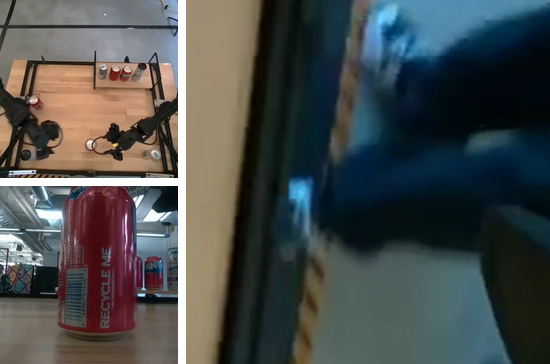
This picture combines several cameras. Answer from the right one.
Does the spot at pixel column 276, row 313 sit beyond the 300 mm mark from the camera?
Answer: Yes
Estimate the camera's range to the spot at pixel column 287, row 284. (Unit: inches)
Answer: Around 14.7 in
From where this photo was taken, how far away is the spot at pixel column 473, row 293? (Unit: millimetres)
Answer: Around 1576 mm
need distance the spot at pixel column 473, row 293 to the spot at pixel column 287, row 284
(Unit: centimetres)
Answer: Around 123.9 cm
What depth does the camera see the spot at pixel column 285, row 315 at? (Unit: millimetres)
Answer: Around 373 mm
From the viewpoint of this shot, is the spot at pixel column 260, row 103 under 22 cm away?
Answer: No
